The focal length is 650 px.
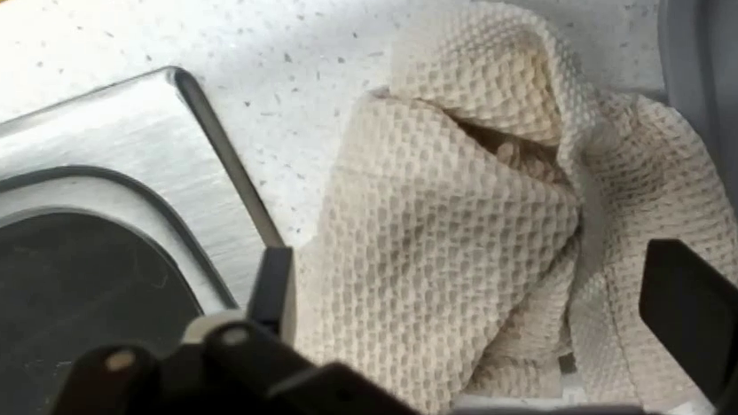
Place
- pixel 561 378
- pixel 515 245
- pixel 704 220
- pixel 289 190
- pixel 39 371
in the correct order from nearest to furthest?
pixel 515 245
pixel 704 220
pixel 289 190
pixel 561 378
pixel 39 371

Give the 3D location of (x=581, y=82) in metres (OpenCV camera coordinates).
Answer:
(0.064, -0.038, 0.196)

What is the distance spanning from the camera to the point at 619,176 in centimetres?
22.1

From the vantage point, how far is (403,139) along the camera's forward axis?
0.668ft

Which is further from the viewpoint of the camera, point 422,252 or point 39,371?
point 39,371

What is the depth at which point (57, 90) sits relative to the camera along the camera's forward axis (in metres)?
0.24

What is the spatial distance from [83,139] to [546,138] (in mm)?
173

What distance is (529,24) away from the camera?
0.19 m

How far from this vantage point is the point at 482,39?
0.20 metres

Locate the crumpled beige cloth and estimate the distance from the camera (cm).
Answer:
[448,238], 20.1 cm

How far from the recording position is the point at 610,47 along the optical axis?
235mm

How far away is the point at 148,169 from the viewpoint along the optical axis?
25.5cm

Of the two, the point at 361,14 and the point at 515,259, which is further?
the point at 361,14

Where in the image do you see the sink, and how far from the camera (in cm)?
(129,119), 24.5 cm

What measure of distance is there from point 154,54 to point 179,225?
0.07 metres

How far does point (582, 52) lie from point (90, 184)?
199 millimetres

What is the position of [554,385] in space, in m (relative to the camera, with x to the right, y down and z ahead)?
(0.075, 0.072, 0.268)

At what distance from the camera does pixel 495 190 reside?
0.19 metres

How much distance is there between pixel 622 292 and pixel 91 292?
1.102 feet
